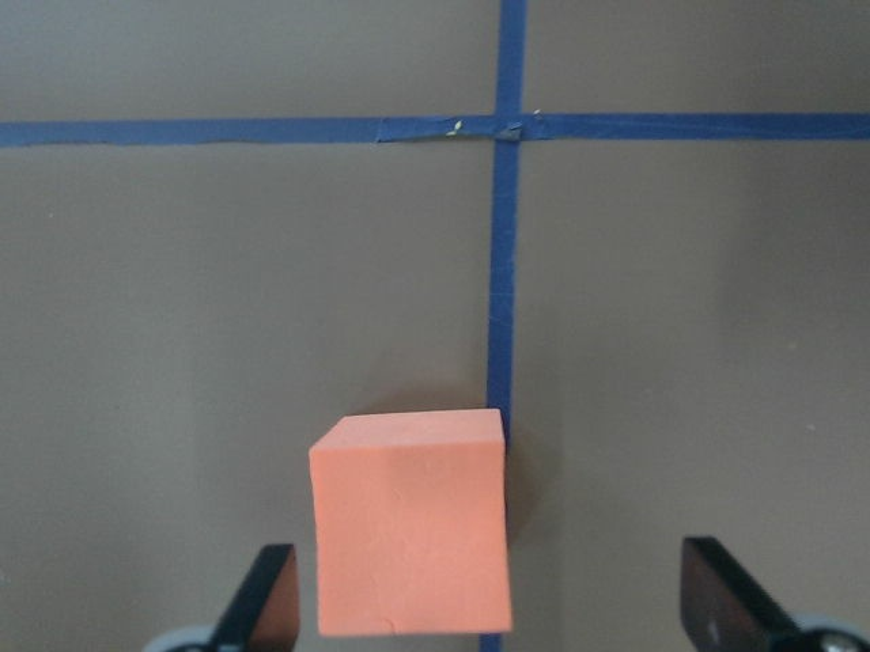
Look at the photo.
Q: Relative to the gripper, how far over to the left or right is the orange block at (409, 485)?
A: left 21 millimeters
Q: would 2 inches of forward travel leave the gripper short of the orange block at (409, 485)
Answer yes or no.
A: no
